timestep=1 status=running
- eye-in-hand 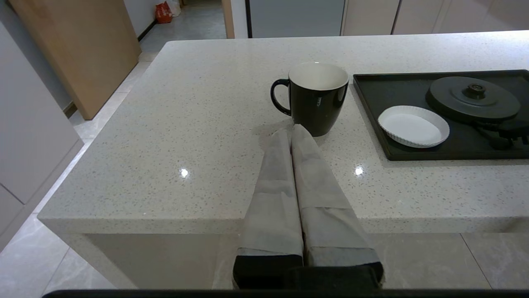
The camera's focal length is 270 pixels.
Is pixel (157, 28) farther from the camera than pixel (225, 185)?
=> yes
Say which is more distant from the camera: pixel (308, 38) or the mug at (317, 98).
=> pixel (308, 38)
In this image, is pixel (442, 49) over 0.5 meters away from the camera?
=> yes
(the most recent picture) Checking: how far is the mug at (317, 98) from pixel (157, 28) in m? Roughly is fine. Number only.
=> 3.96
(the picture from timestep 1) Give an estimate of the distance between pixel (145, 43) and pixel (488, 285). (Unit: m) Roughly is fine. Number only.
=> 3.78
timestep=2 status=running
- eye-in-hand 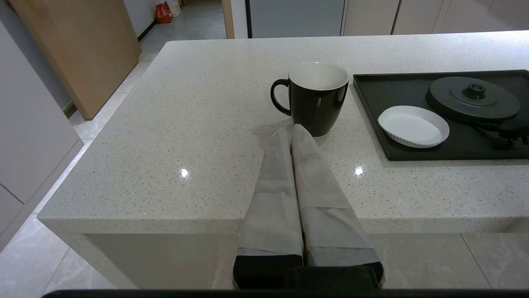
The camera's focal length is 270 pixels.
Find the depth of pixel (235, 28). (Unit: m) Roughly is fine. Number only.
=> 1.95
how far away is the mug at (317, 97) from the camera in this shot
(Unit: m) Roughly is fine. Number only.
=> 0.38
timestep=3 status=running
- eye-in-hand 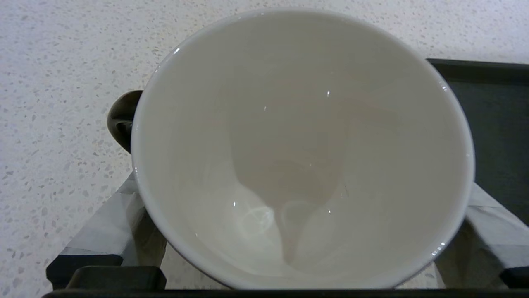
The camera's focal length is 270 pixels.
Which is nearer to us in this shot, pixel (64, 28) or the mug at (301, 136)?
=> mug at (301, 136)
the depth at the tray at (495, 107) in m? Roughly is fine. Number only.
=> 0.20
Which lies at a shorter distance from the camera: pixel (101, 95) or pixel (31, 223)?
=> pixel (31, 223)
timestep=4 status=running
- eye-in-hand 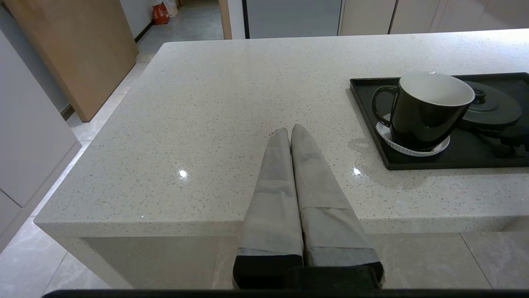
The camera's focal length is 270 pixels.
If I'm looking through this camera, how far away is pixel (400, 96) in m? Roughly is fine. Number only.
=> 0.36
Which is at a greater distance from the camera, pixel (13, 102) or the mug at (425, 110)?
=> pixel (13, 102)
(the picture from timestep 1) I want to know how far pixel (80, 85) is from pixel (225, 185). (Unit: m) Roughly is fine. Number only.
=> 2.08
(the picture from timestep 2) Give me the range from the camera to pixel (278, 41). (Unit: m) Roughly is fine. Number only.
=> 0.76
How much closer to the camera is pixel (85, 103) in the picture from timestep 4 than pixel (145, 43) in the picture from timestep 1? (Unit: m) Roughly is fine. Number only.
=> 1.31
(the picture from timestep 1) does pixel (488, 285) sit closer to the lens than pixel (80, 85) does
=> yes
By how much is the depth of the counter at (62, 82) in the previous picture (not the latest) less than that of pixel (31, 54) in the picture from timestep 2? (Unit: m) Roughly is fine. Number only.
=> 1.41
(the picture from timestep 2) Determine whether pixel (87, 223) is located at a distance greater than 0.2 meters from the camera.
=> yes
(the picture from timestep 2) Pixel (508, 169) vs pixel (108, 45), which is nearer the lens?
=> pixel (508, 169)
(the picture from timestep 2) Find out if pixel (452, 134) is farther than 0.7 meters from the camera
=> no
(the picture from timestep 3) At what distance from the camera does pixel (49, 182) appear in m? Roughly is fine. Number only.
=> 0.17
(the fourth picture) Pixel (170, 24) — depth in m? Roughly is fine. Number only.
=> 3.74
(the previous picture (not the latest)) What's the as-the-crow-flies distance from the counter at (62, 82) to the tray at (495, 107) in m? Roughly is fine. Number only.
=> 0.34
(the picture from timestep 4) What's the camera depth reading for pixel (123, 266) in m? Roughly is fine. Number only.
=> 0.46
